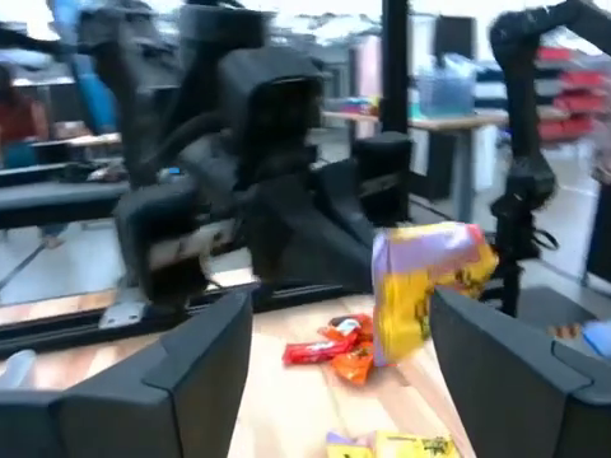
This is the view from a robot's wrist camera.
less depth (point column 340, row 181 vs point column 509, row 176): Point column 340, row 181
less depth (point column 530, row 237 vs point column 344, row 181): Point column 344, row 181
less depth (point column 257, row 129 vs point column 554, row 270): Point column 257, row 129
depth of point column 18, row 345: 53.6 cm
